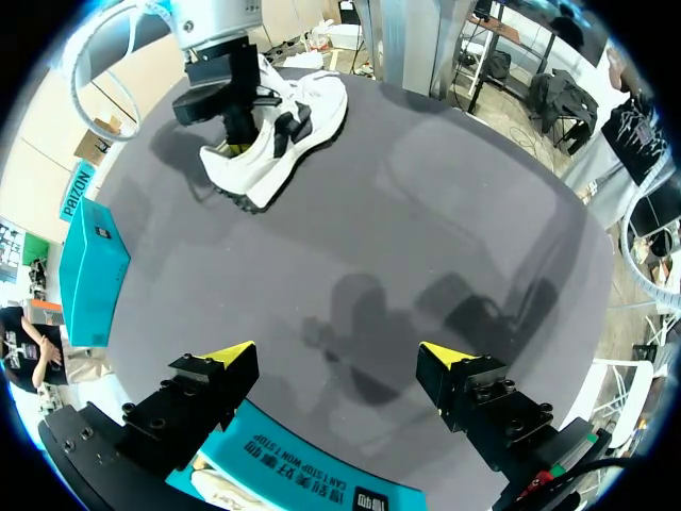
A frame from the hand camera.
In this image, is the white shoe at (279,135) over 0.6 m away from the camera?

no

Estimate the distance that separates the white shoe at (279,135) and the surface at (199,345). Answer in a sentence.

The vector from the white shoe at (279,135) to the surface at (199,345) has a length of 0.347 m.

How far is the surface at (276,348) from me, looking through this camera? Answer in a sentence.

From the viewpoint of this photo, the surface at (276,348) is 0.286 m away.

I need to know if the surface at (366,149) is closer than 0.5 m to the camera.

yes

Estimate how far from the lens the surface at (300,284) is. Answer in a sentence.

The camera is separated from the surface at (300,284) by 0.301 m.

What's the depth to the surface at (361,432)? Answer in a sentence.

In camera coordinates, the surface at (361,432) has a depth of 0.244 m.

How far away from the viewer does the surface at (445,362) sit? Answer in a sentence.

As far as I can tell, the surface at (445,362) is 0.081 m from the camera.

